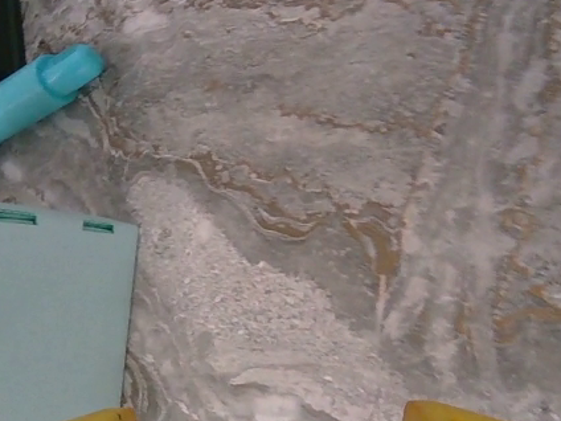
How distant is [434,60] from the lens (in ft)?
0.66

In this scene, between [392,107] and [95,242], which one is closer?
[392,107]

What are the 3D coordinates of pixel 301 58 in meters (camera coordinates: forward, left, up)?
(0.237, -0.009, 0.068)

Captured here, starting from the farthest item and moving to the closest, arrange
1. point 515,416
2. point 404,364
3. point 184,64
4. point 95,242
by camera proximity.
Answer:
point 184,64 → point 95,242 → point 404,364 → point 515,416

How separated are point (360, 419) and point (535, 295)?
0.262 ft

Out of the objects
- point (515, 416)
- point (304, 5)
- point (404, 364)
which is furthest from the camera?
point (304, 5)

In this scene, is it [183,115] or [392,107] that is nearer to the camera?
[392,107]

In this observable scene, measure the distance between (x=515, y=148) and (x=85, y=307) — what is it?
0.674 ft

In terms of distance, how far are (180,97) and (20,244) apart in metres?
0.11

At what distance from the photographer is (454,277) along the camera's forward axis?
7.31 inches

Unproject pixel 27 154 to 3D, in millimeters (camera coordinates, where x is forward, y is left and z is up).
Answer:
(364, 181, 40)

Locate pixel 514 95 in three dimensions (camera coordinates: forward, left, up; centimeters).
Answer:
(18.3, -8.1, 4.0)

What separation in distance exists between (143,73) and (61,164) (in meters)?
0.09

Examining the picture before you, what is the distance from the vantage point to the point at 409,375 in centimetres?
19.0

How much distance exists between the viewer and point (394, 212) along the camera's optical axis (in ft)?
0.66

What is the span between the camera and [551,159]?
0.17 metres

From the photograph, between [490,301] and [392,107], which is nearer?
[490,301]

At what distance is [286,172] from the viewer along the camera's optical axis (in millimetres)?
234

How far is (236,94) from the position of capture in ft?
0.84

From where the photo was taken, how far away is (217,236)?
0.826ft

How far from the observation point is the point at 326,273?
215 millimetres

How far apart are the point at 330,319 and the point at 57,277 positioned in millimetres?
131

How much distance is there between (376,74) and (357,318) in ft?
0.32
